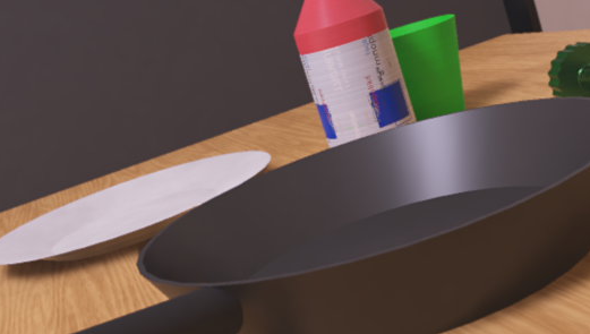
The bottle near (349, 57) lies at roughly 26.7 in from the camera.
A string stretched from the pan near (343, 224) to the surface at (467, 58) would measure 24.2 in.
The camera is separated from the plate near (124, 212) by 32.3 in.
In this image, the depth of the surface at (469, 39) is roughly 47.8 in.
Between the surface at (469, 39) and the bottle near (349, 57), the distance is 22.6 in.
